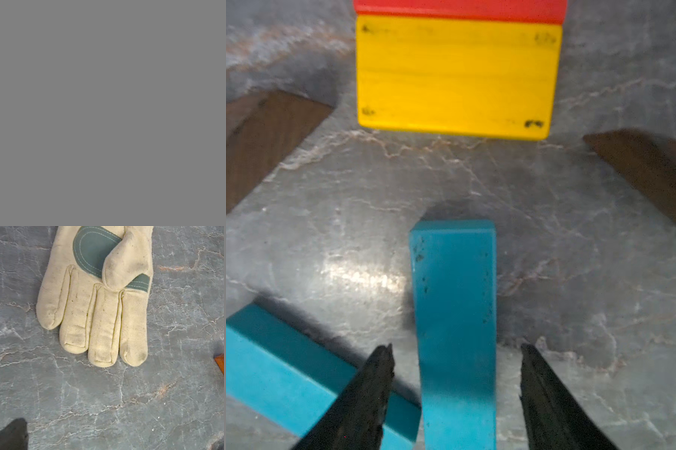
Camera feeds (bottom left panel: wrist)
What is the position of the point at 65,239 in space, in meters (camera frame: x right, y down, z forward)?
(-0.055, -0.111, 0.238)

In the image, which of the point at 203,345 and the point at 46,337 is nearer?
the point at 46,337

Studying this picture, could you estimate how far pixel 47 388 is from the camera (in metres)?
0.225

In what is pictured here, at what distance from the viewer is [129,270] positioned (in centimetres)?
25.3

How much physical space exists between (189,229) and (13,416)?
365 millimetres

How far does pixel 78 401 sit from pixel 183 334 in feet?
0.580

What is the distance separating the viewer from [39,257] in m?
0.232

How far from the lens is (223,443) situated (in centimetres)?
31.8

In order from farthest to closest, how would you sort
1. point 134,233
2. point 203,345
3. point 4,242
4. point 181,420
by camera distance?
point 203,345 → point 181,420 → point 134,233 → point 4,242

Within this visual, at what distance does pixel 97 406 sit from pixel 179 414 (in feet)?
0.398

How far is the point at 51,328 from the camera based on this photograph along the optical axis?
0.714ft

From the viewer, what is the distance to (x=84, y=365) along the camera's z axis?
9.57 inches

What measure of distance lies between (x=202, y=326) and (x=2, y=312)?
0.927 ft

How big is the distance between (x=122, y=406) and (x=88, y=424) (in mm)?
44

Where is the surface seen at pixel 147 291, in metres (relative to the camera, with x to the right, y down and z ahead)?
(0.049, -0.060, 0.273)

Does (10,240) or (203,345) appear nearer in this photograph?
(10,240)

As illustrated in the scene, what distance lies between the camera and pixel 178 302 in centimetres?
31.1

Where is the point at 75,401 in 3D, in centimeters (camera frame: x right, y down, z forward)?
(-3.9, 6.3, 23.6)

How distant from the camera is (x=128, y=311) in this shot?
0.257 metres

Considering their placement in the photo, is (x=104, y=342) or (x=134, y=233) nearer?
(x=104, y=342)

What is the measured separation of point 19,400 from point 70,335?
7.5 centimetres

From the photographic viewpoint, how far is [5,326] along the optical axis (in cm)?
21.4

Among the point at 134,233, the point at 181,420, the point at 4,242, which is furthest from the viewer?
the point at 181,420
